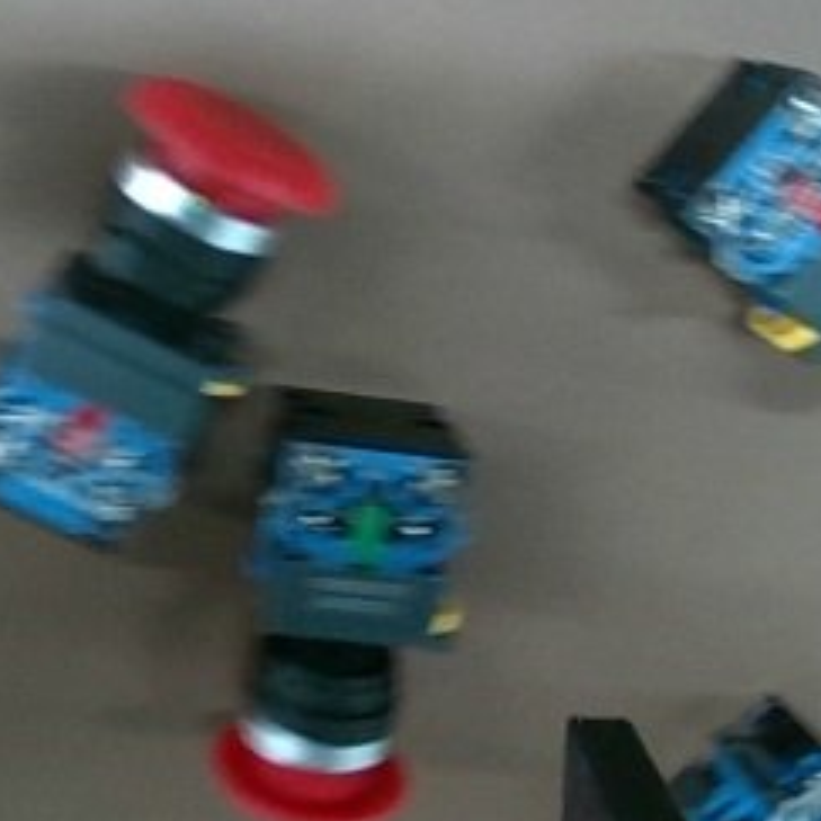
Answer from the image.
**Give the depth of the red cap near 211,143 relative to the camera.**
~0.215 meters.

**What's the overall length of the red cap near 211,143?**
~0.039 meters.

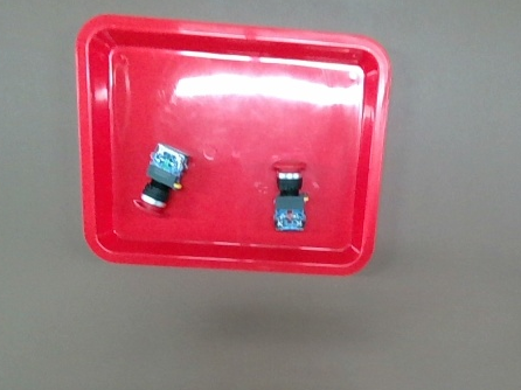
**Give the depth of the red tray relative to the camera.**
~0.513 meters.

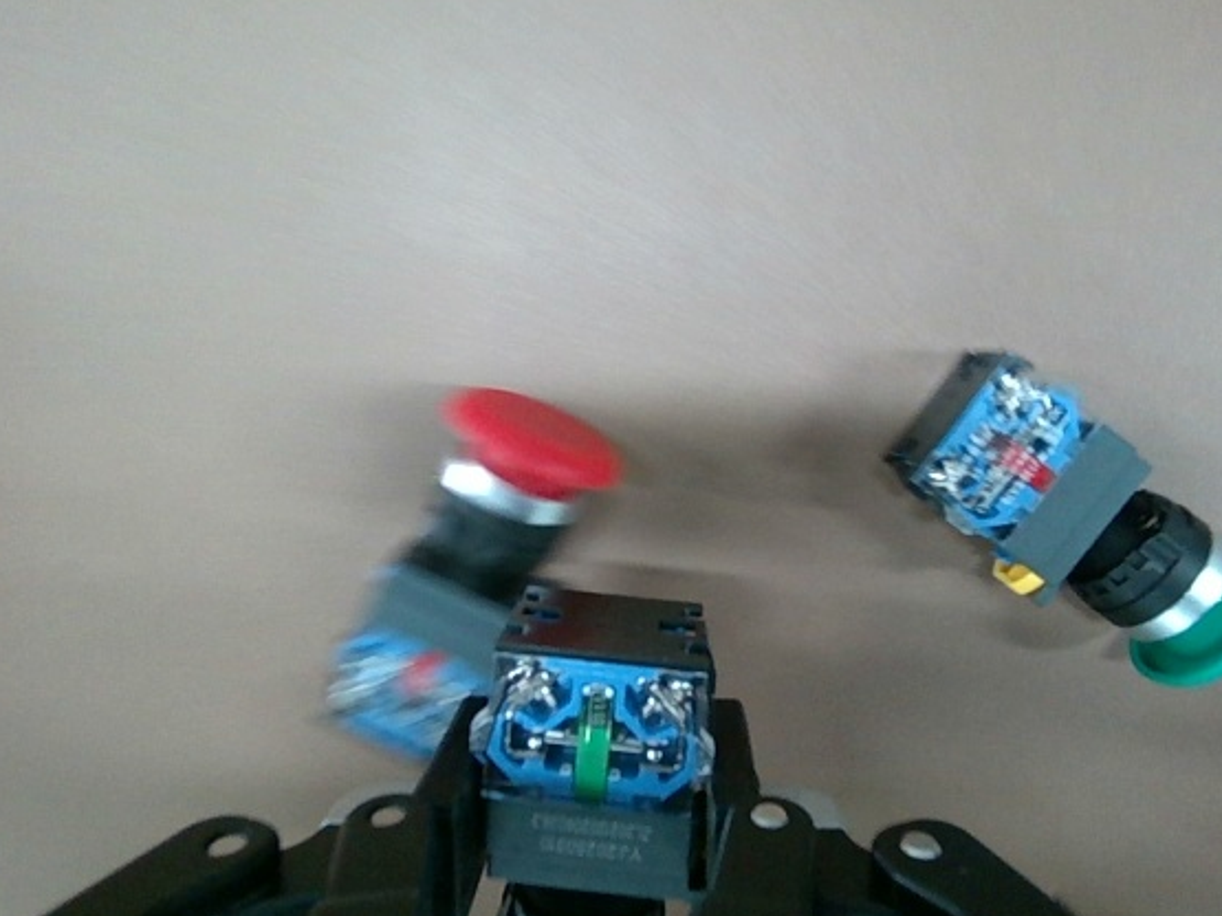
**Give the depth of the red cap relative to the camera.**
~0.175 meters.

